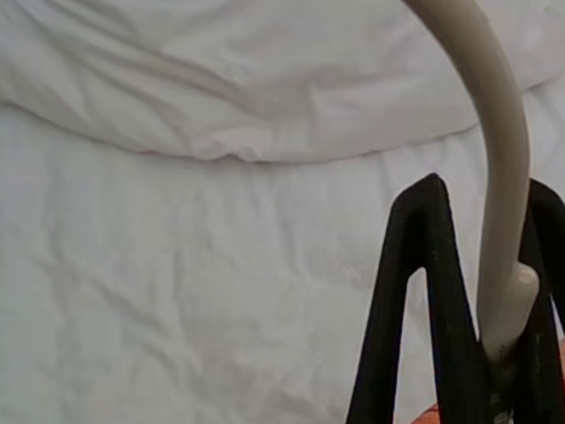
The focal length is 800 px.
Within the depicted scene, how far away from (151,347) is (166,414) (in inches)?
3.13

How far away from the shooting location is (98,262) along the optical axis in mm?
905

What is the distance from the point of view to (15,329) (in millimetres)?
854

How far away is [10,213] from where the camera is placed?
955mm

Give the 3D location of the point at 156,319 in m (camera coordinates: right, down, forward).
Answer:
(-0.127, 0.112, 0.852)

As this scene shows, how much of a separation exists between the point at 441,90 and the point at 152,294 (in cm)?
41.0

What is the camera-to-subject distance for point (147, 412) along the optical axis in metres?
0.780

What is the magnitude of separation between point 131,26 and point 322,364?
1.410ft

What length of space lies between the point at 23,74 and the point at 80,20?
0.108 meters

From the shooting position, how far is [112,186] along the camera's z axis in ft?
3.212

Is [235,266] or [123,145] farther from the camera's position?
[123,145]

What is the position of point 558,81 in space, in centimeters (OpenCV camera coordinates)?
(37.4, -17.8, 104.9)

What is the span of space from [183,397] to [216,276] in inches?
5.76

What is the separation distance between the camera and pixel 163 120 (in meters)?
0.976

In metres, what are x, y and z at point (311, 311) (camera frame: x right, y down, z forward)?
(0.033, 0.106, 0.845)

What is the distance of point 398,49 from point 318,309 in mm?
317

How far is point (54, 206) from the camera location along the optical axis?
0.962m

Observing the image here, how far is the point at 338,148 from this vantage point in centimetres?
97.3

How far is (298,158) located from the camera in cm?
97.4
